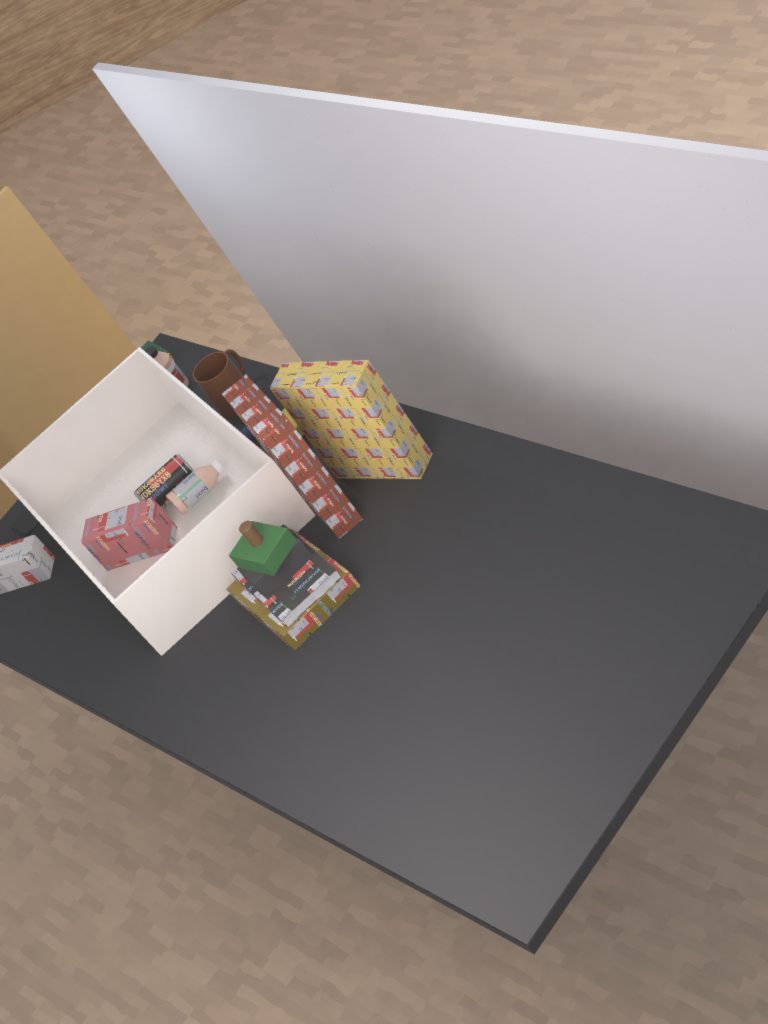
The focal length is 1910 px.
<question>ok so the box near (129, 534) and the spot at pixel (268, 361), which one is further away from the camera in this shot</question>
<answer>the spot at pixel (268, 361)</answer>
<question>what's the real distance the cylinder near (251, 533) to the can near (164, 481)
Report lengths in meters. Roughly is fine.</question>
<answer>0.5 meters</answer>
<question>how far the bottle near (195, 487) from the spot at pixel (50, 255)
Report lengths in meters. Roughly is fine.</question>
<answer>1.3 meters</answer>
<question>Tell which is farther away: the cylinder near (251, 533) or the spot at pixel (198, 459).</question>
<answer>the spot at pixel (198, 459)</answer>
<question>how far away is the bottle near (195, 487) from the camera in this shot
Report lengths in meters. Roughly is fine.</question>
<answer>3.9 meters</answer>
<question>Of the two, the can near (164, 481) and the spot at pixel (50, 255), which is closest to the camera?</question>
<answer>the can near (164, 481)</answer>
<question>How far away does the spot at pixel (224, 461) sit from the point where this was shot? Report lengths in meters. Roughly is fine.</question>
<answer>3.9 meters</answer>
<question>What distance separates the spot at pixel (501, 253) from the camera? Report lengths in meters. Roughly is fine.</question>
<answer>3.6 meters</answer>
